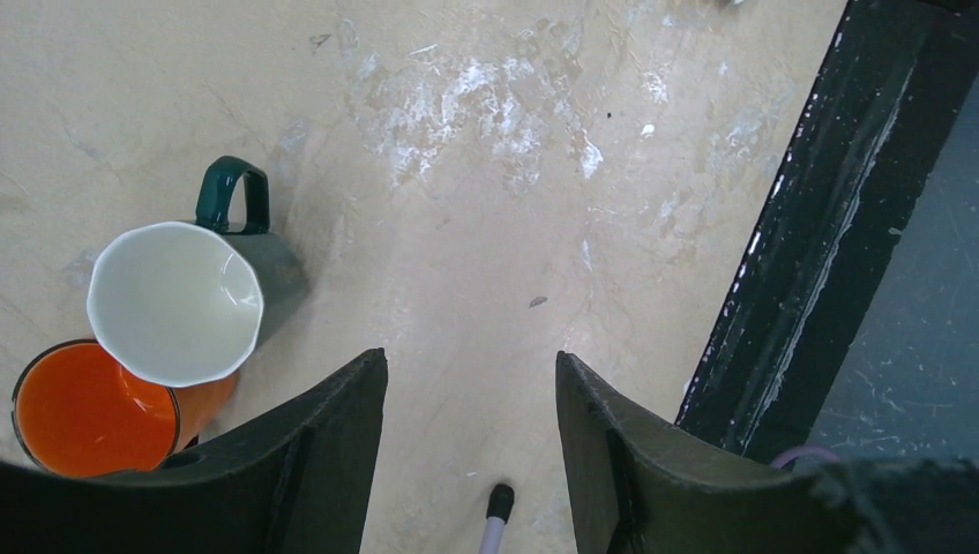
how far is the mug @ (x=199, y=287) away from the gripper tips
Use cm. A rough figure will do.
23 cm
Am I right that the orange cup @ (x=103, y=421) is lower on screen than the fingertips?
yes
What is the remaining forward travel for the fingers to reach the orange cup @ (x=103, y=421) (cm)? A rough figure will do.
6 cm
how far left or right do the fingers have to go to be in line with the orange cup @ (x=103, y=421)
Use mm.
244 mm left
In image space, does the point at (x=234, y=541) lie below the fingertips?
yes
